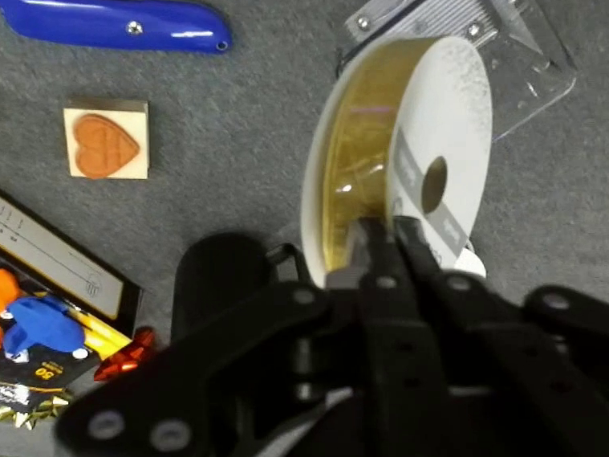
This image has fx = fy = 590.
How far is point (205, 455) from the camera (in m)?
0.085
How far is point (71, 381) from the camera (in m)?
0.480
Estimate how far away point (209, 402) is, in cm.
9.2
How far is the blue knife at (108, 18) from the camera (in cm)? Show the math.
Physical span ≈ 13.6 cm
Opposite edges: (1, 10), (229, 29)
Span in the image = √((229 - 1)² + (29 - 10)²) = 229 px
Depth = focal length × physical span / span in the image = 590 × 13.6 / 229 = 35.0 cm
